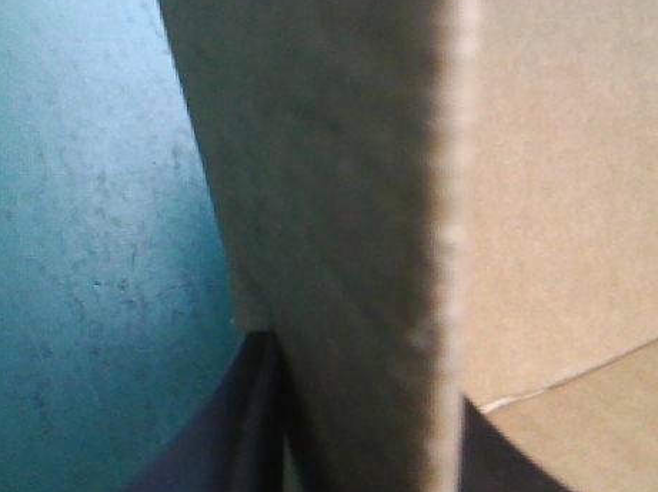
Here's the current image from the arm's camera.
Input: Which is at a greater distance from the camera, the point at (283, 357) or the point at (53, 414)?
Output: the point at (53, 414)
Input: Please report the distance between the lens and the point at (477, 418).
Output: 9.0 centimeters
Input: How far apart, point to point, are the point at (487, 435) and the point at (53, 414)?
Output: 22.6 centimeters
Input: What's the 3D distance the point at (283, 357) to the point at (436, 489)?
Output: 4.1 centimeters
